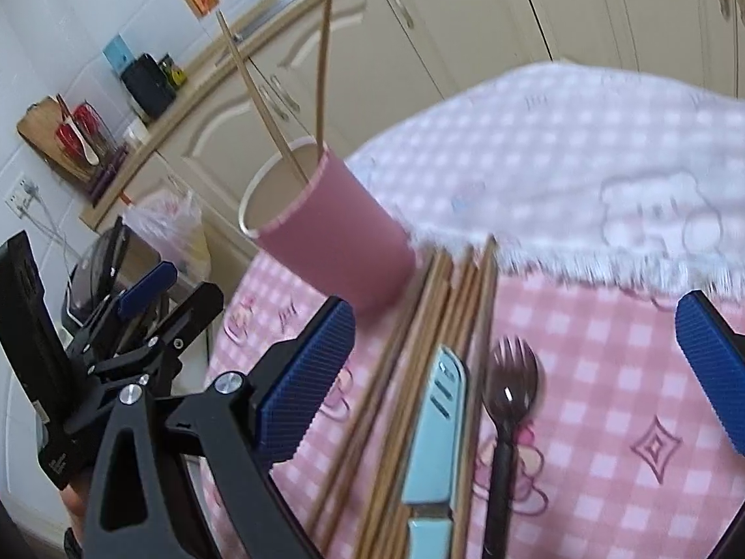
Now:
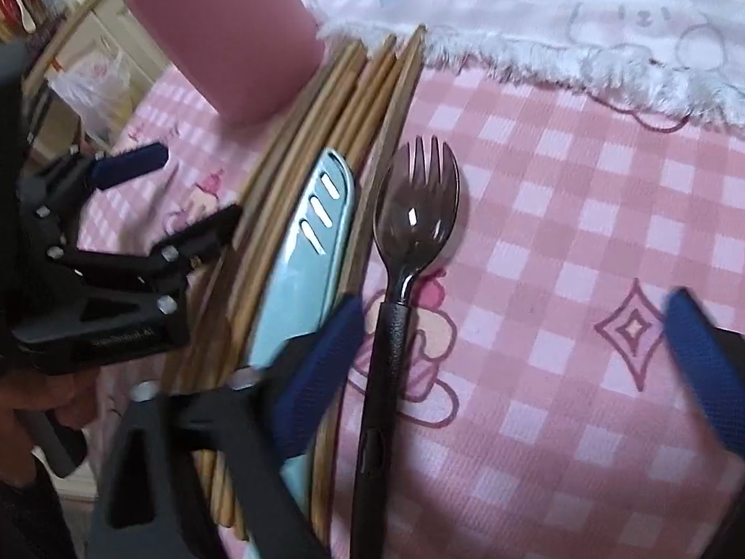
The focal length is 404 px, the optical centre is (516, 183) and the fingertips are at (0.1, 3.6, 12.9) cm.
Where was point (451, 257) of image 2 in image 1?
[536, 413]
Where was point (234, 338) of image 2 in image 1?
[383, 475]
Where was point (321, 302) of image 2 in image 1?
[452, 450]
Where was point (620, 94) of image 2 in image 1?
[641, 286]
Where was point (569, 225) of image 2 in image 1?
[611, 385]
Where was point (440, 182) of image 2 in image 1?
[524, 367]
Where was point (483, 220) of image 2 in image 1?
[555, 387]
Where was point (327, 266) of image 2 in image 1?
[453, 426]
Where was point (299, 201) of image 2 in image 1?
[426, 384]
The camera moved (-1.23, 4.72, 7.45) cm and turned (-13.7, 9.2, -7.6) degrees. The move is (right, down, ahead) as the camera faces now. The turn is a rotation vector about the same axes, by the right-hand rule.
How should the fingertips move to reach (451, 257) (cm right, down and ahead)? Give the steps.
Same point in image 1: (536, 413)
Lens distortion: too large to triangulate
Depth by eye ≈ 13.8 cm
Right of the camera = (x - centre x) × depth / focal length = (451 - 516) × 13.8 / 404 = -2.2 cm
Down from the camera = (y - centre y) × depth / focal length = (257 - 183) × 13.8 / 404 = 2.5 cm
Offset = (right, down, depth) - fingertips = (-2.2, 2.5, 13.8) - (0.1, 3.6, 12.9) = (-2.3, -1.1, 0.9) cm
Between the fingers? maybe
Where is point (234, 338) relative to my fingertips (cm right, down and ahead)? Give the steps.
Same point in image 1: (383, 475)
Lens distortion: too large to triangulate
Depth by eye ≈ 12.4 cm
Right of the camera ≈ -11.4 cm
Down from the camera ≈ 6.3 cm
Offset = (right, down, depth) - fingertips = (-11.4, 6.3, 12.4) - (0.1, 3.6, 12.9) = (-11.5, 2.7, -0.5) cm
Between the fingers? no
